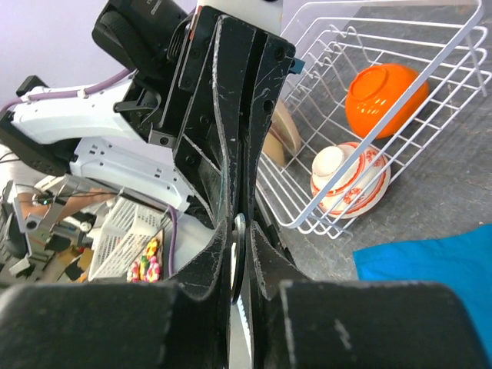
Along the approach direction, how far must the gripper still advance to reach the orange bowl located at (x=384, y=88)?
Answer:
10.6 inches
